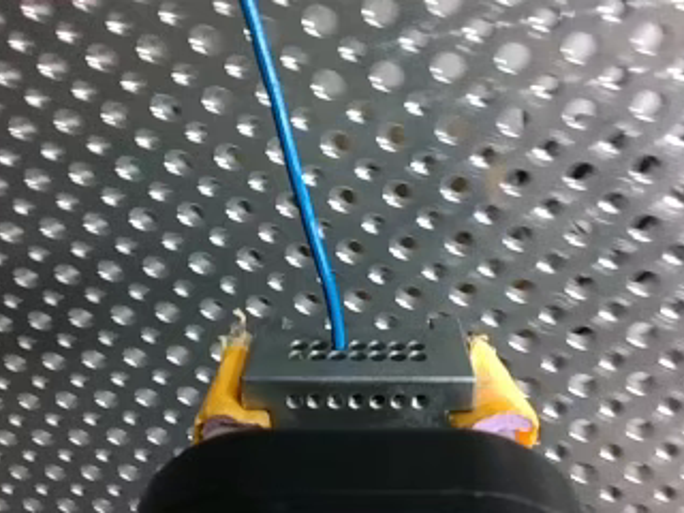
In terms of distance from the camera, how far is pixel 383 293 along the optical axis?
0.794 ft

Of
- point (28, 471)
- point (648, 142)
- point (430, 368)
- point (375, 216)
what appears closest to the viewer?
point (430, 368)

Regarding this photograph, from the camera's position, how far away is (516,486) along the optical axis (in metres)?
0.077

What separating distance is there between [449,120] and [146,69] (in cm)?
10.8

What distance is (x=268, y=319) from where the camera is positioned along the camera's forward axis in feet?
0.840

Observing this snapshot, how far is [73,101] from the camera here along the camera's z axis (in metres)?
0.240

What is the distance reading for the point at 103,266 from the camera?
0.861 feet

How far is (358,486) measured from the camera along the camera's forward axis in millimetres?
75

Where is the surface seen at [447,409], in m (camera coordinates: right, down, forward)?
(0.018, 0.027, 0.111)

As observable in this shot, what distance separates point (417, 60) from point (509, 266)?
78 mm

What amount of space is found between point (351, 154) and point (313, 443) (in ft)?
0.514

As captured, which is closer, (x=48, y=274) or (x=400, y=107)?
(x=400, y=107)

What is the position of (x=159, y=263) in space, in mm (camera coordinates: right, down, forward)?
(-73, 3, 258)

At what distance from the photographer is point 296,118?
0.226 m

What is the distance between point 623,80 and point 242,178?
131mm

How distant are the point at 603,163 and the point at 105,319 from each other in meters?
0.202

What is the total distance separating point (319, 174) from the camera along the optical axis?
231 mm

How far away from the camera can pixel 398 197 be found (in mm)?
229

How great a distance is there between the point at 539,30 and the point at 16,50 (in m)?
0.183

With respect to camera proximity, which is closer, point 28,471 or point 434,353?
point 434,353

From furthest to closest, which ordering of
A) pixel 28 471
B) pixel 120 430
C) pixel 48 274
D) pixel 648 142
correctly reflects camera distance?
pixel 28 471, pixel 120 430, pixel 48 274, pixel 648 142

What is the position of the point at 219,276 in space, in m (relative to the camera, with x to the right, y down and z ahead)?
(-0.048, 0.008, 0.254)

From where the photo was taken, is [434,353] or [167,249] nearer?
[434,353]
